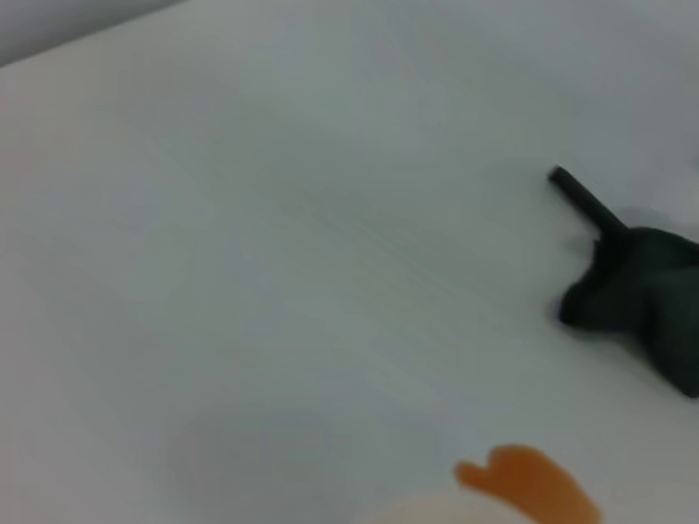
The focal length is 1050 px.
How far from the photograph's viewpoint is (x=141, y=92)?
512 mm

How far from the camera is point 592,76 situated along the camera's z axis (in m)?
0.658

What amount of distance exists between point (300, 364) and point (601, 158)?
0.847 ft

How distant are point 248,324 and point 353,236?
0.082m

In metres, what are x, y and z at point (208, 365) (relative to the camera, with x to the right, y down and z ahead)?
(-0.054, 0.040, 0.402)

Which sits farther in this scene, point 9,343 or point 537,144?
point 537,144

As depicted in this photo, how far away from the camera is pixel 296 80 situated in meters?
0.560

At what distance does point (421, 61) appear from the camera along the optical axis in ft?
2.003

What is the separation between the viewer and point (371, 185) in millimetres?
513

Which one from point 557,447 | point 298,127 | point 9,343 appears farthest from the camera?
point 298,127

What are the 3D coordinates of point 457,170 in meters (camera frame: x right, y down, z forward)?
(0.056, -0.047, 0.545)

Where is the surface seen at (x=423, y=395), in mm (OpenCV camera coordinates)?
(30, 54, 425)

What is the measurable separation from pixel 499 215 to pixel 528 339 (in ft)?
0.272

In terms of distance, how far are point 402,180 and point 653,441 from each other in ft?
0.570

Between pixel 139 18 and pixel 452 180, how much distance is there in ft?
0.631

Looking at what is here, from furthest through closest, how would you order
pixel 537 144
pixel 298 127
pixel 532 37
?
pixel 532 37, pixel 537 144, pixel 298 127

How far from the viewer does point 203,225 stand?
458 millimetres

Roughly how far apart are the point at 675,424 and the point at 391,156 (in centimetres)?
19.0

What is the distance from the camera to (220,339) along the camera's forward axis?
0.414 meters

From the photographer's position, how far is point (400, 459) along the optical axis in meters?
0.398

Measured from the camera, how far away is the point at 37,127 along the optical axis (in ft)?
1.546

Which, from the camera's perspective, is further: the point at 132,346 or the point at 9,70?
the point at 9,70

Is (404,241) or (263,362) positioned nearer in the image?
(263,362)
